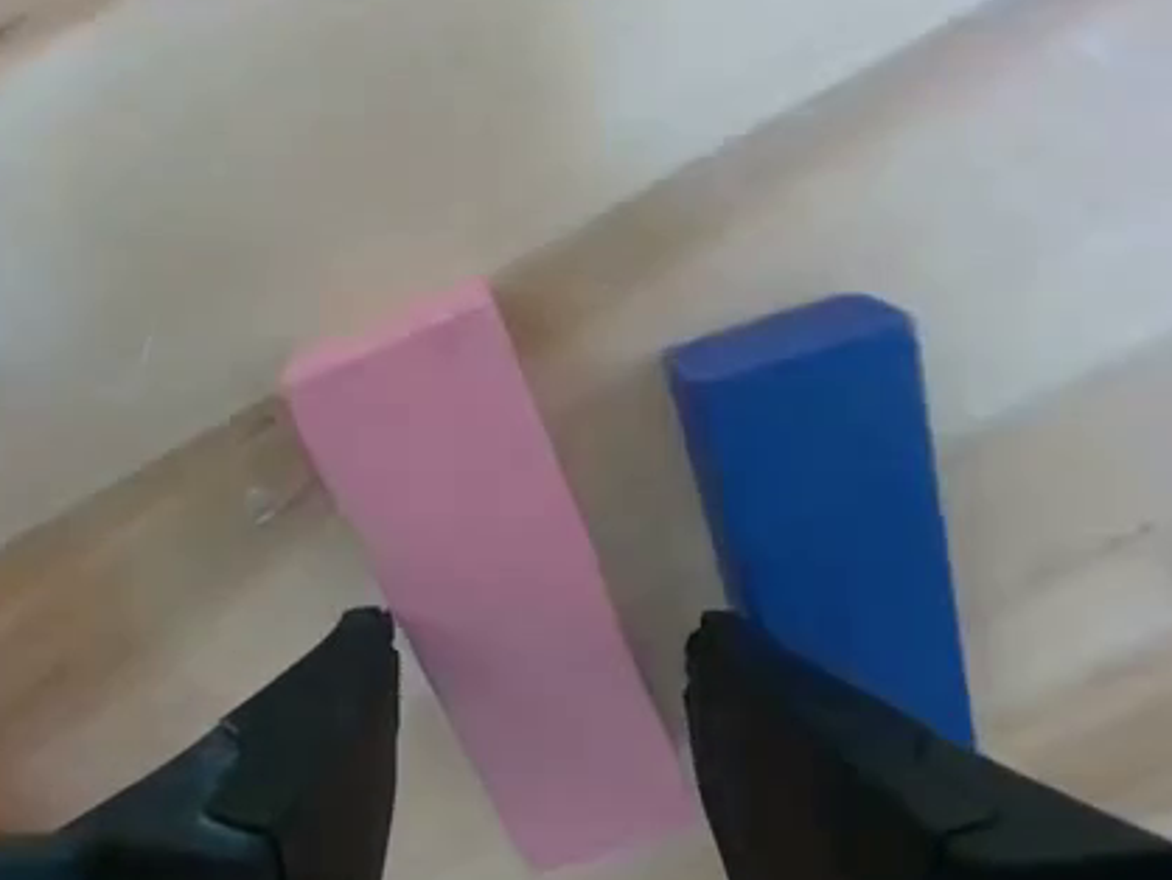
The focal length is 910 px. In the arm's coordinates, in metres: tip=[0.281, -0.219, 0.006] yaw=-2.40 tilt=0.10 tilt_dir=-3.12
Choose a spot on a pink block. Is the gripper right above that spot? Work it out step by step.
Pink block: at (469, 550)
Going straight down, the gripper lands at: (543, 639)
Offset right in the image ~ -0.009 m
Offset up in the image ~ 0.012 m
Image right, in the arm's axes = (cos(yaw), sin(yaw)) = (cos(-2.40), sin(-2.40)) = (-0.737, -0.675)
Image up, in the arm's axes = (-sin(yaw), cos(yaw)) = (0.675, -0.737)
Move = offset right * image right + offset up * image up = -0.009 * (-0.737, -0.675) + 0.012 * (0.675, -0.737) = (0.015, -0.003) m
Target = tip + move = (0.281, -0.219) + (0.015, -0.003) = (0.296, -0.222) m
Length of the move = sqrt(0.015**2 + (-0.003)**2) = 0.015 m
Lined up (within 0.02 m)? 0.015 < 0.02, so yes
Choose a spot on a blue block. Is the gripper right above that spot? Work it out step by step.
Blue block: at (820, 511)
Going straight down, the gripper lands at: (543, 639)
Offset right in the image ~ 0.030 m
Offset up in the image ~ 0.018 m
Image right, in the arm's axes = (cos(yaw), sin(yaw)) = (cos(-2.40), sin(-2.40)) = (-0.737, -0.675)
Image up, in the arm's axes = (-sin(yaw), cos(yaw)) = (0.675, -0.737)
Move = offset right * image right + offset up * image up = 0.030 * (-0.737, -0.675) + 0.018 * (0.675, -0.737) = (-0.010, -0.034) m
Target = tip + move = (0.281, -0.219) + (-0.010, -0.034) = (0.271, -0.253) m
Length of the move = sqrt((-0.010)**2 + (-0.034)**2) = 0.035 m
Lined up (within 0.02 m)? 0.035 >= 0.02, so no
